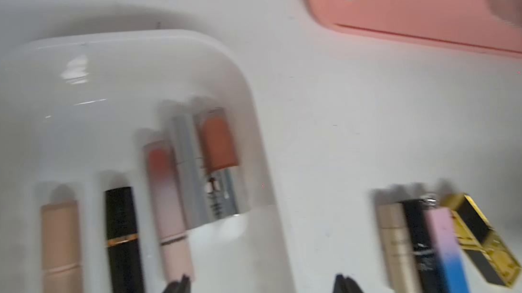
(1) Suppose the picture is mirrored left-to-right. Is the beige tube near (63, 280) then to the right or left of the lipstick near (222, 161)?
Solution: right
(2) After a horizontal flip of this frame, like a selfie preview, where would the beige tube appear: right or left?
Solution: right
